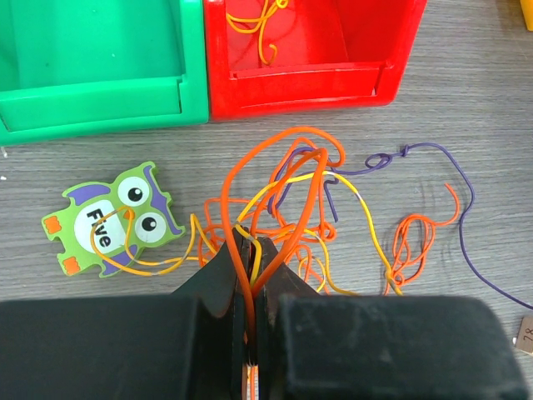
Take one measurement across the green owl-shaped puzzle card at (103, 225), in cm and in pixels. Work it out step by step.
Actual size ≈ 6.3 cm
Endpoints: (63, 244), (169, 196)
Apparent size = √((169 - 63)² + (244 - 196)²) = 116 px
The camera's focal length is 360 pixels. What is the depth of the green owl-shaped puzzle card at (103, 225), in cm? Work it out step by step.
Depth = focal length · actual size / apparent size = 360 · 6.3 / 116 = 19.6 cm
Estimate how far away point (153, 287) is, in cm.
22.0
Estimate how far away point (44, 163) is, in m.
0.218
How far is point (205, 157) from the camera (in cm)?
23.6
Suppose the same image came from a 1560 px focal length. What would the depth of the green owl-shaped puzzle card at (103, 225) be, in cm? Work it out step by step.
Depth = focal length · actual size / apparent size = 1560 · 6.3 / 116 = 84.7 cm
